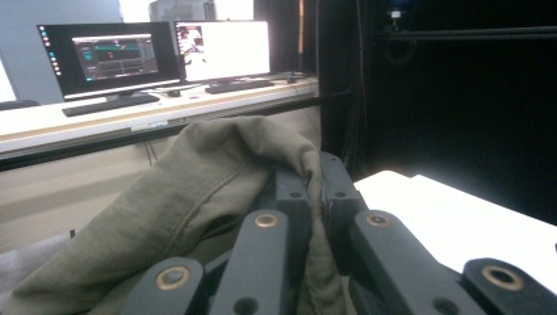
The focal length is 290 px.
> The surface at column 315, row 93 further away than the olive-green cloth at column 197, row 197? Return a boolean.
True
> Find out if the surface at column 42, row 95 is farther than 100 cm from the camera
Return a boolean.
True
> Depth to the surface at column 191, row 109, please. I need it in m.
1.399 m or so.
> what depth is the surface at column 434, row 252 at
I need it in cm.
Depth: 52.0 cm.
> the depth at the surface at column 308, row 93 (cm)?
That's 167.8 cm.
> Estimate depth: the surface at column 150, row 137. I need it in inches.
Estimated at 40.3 in.
